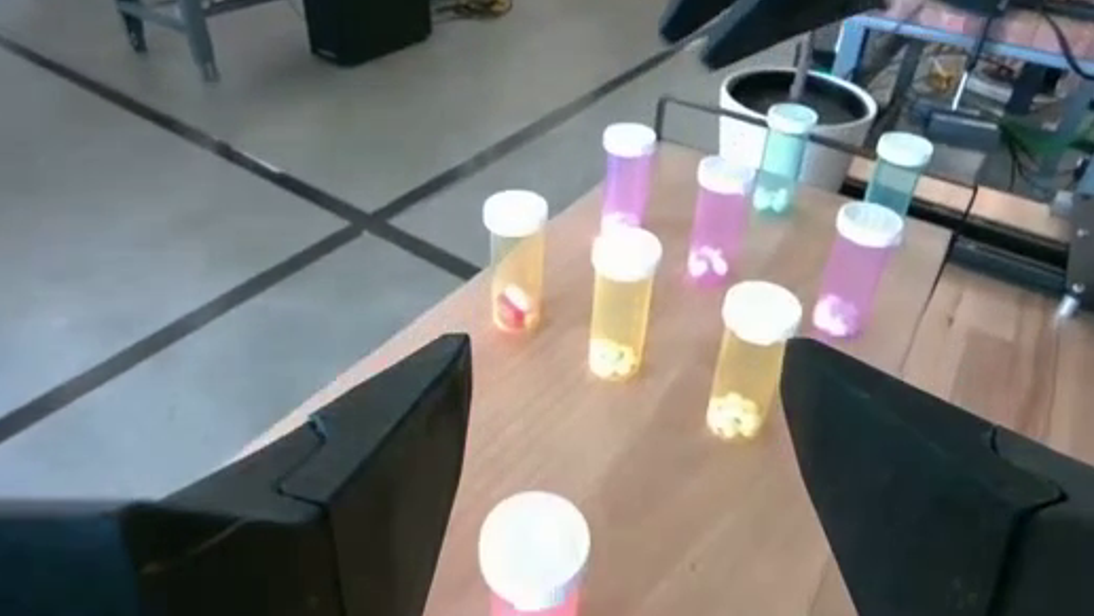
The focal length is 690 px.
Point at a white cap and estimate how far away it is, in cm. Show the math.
Location: (534, 532)
Opposite edges: (479, 551), (589, 551)
Size in the image = 589 - 479 = 110 px
Real size ≈ 2.6 cm
Depth = focal length × real size / size in the image = 690 × 2.6 / 110 = 16.3 cm
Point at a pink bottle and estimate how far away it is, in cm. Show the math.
Location: (866, 242)
Opposite edges: (827, 263), (880, 277)
Size in the image = √((880 - 827)² + (277 - 263)²) = 55 px
Real size ≈ 2.4 cm
Depth = focal length × real size / size in the image = 690 × 2.4 / 55 = 30.1 cm
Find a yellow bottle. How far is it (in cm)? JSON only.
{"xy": [764, 310], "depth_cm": 24.2}
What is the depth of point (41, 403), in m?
1.52
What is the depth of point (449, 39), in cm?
362.5
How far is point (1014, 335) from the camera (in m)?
0.56
